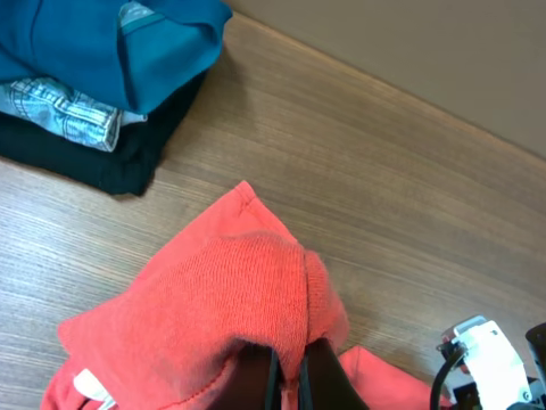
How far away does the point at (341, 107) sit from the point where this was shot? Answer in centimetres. 50
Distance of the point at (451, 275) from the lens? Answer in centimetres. 46
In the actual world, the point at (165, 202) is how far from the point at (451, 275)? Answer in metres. 0.36
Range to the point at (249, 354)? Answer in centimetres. 7
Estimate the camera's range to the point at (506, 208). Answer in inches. 20
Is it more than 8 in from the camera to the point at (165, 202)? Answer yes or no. Yes.
